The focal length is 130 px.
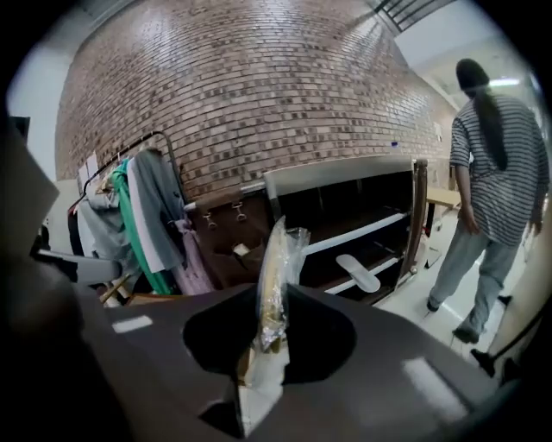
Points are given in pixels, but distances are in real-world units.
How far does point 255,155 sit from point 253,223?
1.926 feet

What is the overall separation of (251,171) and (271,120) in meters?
0.383

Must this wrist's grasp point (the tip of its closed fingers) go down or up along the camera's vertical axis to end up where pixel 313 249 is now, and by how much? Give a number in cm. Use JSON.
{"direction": "down", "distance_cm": 6.9}

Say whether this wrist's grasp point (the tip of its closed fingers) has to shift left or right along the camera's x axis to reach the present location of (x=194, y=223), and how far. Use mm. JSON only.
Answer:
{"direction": "left", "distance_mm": 293}

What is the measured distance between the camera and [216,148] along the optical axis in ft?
2.496

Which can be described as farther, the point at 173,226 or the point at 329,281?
the point at 329,281

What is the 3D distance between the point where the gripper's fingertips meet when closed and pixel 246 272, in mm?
397

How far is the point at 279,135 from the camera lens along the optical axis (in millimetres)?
803

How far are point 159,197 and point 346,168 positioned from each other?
811 mm

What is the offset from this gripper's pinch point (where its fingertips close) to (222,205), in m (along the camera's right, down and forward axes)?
(-0.160, -0.096, 0.283)

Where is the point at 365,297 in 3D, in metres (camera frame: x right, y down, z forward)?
(0.638, 0.558, 0.747)

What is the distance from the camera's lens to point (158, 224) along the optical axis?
1.323ft

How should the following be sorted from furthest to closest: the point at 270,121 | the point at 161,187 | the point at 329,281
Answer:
the point at 270,121 → the point at 329,281 → the point at 161,187

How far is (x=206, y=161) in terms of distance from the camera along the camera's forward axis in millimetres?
775

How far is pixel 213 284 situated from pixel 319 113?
1.326 metres

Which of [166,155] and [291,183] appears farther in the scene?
[166,155]

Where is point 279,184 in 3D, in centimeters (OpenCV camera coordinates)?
(0.8, -10.7, 38.6)

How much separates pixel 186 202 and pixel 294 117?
888 mm

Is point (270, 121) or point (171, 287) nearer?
point (171, 287)

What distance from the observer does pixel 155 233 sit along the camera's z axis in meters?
0.408

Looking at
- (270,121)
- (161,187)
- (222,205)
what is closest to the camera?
(222,205)

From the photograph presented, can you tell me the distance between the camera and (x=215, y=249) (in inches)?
17.85

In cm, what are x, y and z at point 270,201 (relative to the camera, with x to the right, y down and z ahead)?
(-1.9, -5.6, 39.9)

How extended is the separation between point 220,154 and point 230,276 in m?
0.750

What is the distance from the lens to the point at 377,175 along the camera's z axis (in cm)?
42.7

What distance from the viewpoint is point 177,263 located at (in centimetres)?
44.4

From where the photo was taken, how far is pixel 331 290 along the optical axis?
59.9 centimetres
